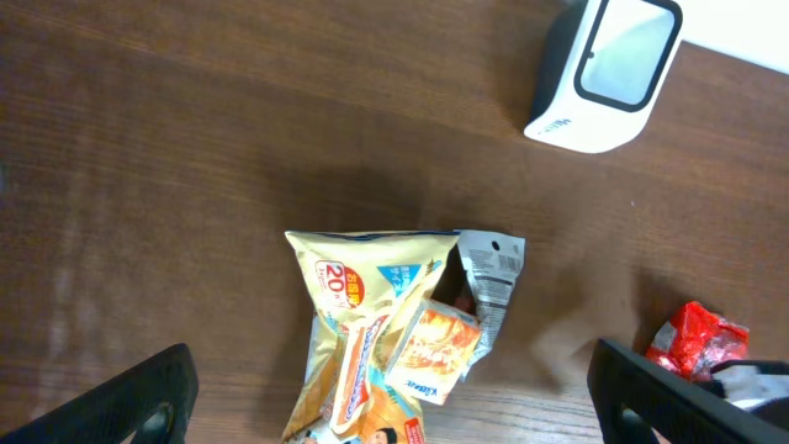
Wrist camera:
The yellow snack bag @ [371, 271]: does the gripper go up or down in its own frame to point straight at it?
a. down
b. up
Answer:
a.
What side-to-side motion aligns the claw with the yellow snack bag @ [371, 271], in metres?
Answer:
Left: 0.016 metres.
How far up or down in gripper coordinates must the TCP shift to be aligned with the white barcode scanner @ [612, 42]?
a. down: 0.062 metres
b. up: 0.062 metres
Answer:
b.
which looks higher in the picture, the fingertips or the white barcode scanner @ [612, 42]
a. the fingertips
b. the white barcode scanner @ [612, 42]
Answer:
b.
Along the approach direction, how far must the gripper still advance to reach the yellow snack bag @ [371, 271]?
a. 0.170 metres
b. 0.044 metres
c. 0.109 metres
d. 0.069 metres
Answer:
a.
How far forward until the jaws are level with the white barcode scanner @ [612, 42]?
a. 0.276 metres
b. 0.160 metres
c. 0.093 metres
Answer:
a.
